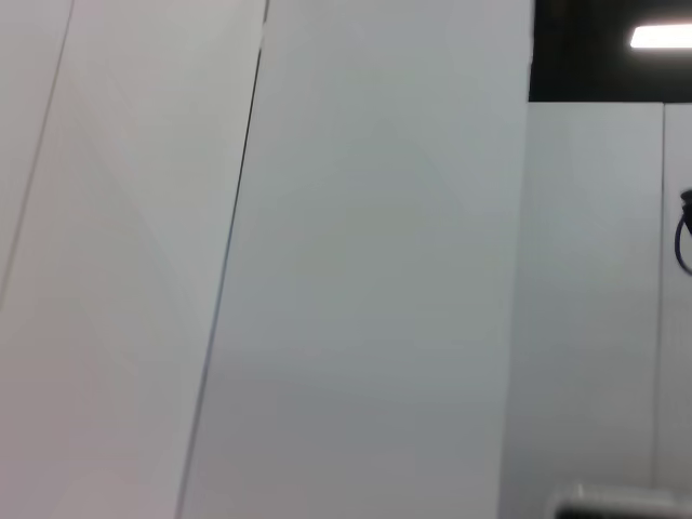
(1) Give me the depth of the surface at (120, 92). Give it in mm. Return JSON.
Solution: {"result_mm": 653}
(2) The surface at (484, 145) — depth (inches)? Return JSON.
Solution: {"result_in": 34.5}
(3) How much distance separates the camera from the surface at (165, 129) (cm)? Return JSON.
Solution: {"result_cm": 73.8}
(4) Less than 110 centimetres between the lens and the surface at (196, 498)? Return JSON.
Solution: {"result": true}
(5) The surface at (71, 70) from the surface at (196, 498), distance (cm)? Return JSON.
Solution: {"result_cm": 50.9}
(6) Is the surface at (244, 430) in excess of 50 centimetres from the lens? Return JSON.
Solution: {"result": true}
